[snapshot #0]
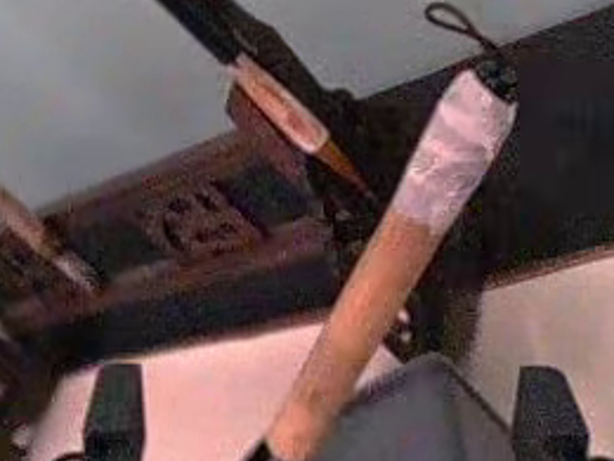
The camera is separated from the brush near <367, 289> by 0.209 m.
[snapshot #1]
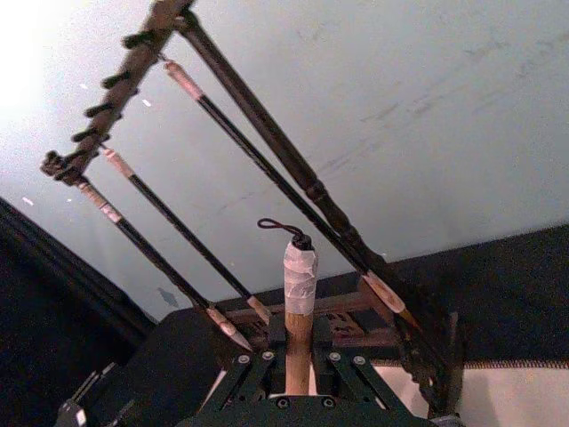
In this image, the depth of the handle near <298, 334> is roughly 0.147 m.
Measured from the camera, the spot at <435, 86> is 0.308 m away.
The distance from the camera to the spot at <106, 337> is 1.012 m.
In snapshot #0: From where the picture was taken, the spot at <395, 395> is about 0.275 m away.
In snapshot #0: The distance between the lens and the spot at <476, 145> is 0.181 m.
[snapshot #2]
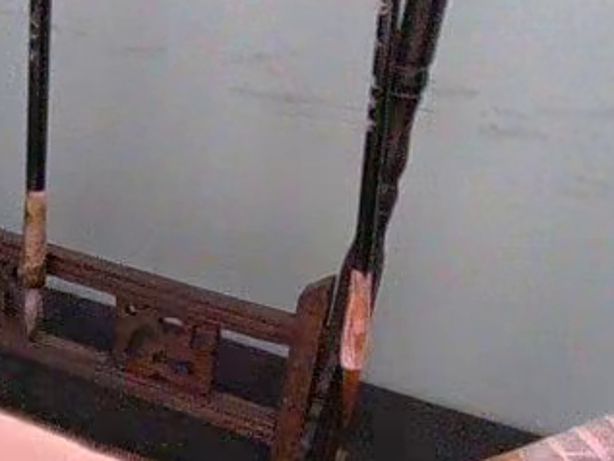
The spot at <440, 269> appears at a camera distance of 0.451 m.
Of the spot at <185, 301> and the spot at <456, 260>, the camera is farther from the spot at <456, 260>.
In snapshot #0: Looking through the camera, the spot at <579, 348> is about 0.306 m away.
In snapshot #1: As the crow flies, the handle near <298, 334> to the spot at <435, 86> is 0.263 m.
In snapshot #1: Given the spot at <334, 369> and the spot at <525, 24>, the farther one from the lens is the spot at <525, 24>.
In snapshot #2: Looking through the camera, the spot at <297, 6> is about 0.435 m away.
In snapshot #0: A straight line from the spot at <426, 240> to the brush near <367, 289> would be 0.020 m long.
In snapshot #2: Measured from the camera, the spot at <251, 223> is 0.479 m away.
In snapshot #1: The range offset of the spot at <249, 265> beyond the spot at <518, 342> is 0.358 m.
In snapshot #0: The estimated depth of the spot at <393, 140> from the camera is 0.334 m.
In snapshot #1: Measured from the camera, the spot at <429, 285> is 0.388 m away.
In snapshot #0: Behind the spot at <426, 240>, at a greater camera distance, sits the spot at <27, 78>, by 0.375 m.
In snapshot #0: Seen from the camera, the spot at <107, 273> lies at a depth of 0.405 m.
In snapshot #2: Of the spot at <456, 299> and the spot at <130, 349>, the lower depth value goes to the spot at <130, 349>.
